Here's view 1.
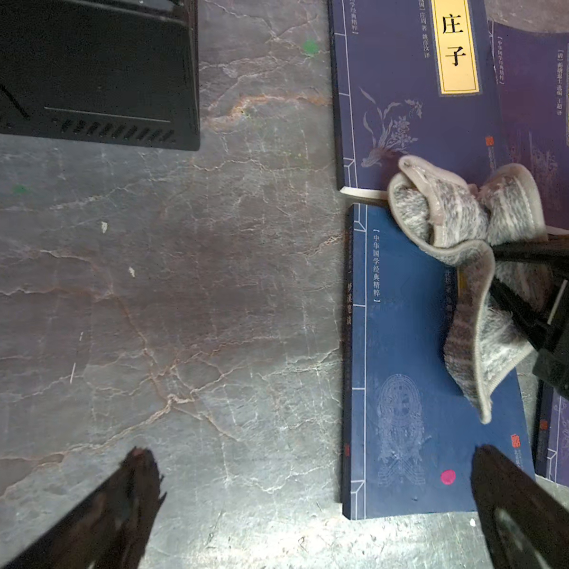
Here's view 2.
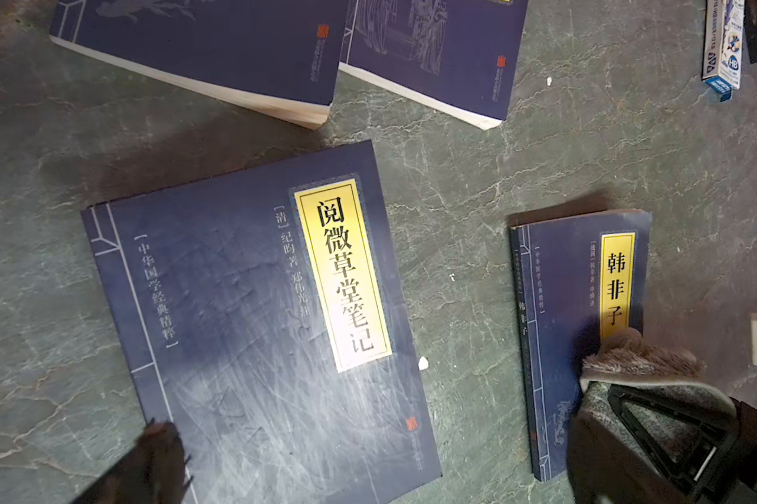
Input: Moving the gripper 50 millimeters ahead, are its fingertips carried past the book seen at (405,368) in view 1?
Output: no
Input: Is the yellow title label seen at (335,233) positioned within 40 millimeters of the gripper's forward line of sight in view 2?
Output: yes
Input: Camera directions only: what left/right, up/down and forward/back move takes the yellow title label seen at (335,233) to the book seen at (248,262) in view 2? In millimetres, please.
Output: left by 39 millimeters, down by 12 millimeters, back by 9 millimeters
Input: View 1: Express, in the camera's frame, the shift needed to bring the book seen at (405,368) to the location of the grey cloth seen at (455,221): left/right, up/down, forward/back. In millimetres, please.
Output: right by 34 millimeters, up by 93 millimeters, forward by 2 millimeters
